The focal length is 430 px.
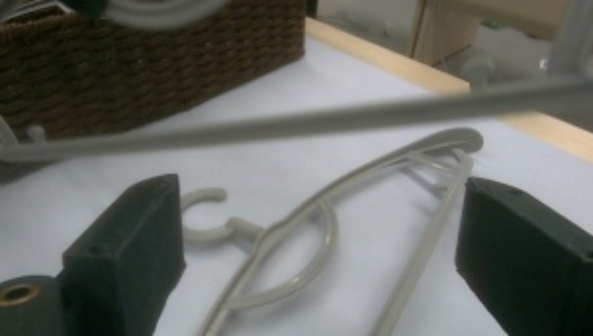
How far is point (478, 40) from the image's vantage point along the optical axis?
228.4cm

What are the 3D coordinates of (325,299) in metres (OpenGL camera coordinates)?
(0.019, -0.087, -0.281)

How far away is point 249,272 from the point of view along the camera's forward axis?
0.285 m

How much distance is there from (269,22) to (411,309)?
13.53 inches

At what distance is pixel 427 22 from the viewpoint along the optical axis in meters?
1.817

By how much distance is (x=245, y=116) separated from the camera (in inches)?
17.55

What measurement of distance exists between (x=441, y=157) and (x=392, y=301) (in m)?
0.190

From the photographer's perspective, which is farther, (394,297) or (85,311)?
(394,297)

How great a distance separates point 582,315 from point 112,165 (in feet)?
1.217

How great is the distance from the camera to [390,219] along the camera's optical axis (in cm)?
34.0

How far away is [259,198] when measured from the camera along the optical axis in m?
0.352

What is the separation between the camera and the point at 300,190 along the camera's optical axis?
1.186ft

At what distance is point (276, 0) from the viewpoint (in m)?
0.477

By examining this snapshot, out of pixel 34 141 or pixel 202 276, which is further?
pixel 34 141

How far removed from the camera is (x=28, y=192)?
0.343 m

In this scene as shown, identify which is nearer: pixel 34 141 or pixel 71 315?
pixel 71 315

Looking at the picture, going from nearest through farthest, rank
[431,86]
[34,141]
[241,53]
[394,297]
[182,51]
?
[394,297] < [34,141] < [182,51] < [241,53] < [431,86]

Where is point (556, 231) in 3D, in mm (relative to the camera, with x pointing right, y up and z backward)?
(46, -11, -77)

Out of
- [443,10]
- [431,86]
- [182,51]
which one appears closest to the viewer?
[182,51]

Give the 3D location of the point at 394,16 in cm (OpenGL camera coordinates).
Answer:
(51.7, 80.5, -228.3)

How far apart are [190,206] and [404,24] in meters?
2.159

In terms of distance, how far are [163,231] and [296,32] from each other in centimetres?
47.5

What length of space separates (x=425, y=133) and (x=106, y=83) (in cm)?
30.7
